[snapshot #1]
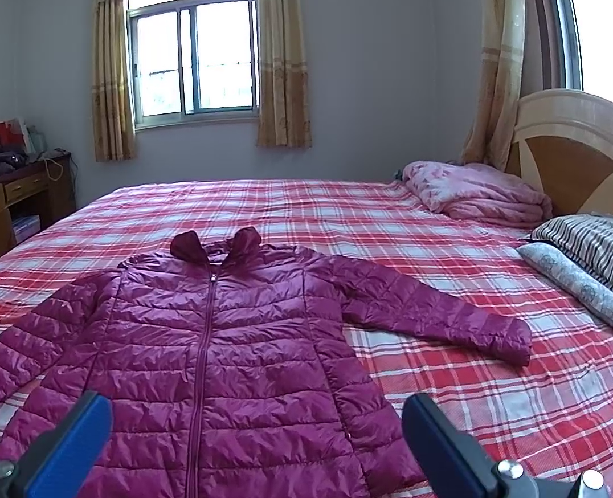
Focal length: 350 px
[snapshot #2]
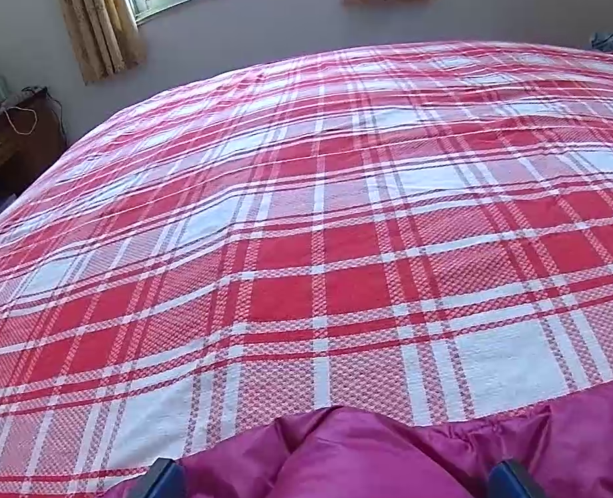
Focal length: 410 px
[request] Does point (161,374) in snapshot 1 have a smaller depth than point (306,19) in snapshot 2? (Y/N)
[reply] Y
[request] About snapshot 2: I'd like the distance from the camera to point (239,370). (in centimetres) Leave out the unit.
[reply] 18
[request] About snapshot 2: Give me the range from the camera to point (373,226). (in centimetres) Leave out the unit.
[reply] 26
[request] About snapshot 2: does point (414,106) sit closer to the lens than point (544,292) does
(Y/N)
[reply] N
